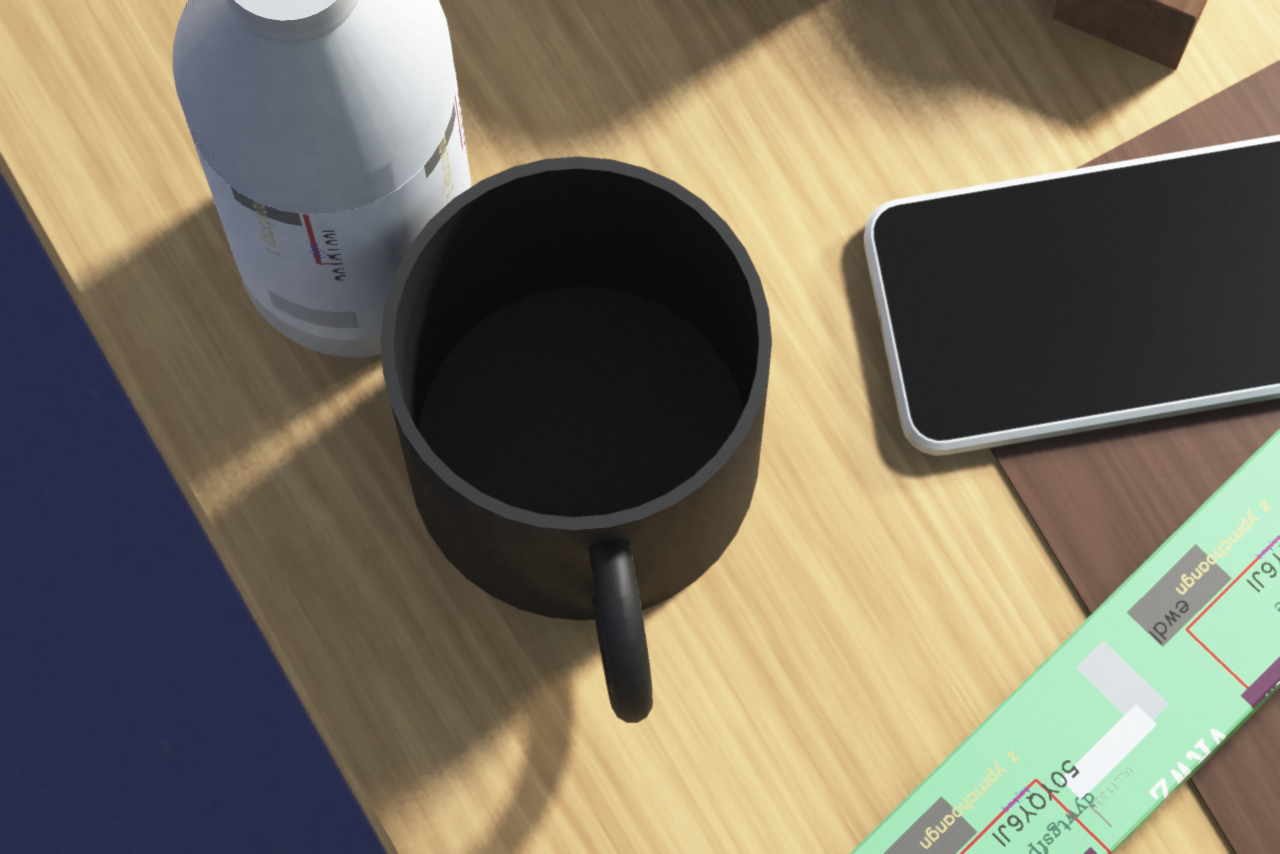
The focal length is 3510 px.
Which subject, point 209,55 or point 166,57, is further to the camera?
point 166,57

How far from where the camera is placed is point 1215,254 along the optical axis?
2.968 feet

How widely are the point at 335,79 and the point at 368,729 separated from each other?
0.629 ft

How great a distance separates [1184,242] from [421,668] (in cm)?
22.4

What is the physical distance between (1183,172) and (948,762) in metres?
0.176

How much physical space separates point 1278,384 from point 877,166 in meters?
0.119

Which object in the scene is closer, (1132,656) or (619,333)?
(1132,656)

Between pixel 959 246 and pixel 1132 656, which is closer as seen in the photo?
pixel 1132 656

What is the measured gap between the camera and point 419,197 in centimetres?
81.9

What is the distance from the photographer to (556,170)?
2.706 ft

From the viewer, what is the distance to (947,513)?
2.939 feet

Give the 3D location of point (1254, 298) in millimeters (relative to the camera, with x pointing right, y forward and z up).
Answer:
(158, 901, 33)

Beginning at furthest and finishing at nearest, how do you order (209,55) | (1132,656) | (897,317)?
(897,317), (1132,656), (209,55)

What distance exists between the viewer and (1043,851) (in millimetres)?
833

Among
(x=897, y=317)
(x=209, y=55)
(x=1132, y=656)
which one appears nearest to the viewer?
(x=209, y=55)

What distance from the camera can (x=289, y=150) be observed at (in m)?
0.777

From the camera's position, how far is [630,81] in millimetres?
929

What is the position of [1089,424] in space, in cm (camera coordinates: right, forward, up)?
(11.4, 89.4, 0.1)

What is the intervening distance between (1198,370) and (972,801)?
13.5cm

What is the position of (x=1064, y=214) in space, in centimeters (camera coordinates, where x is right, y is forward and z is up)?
(11.0, 90.8, 5.5)

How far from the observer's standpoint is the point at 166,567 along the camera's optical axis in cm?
178.8

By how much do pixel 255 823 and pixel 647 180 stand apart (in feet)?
3.221

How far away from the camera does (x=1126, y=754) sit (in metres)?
0.839
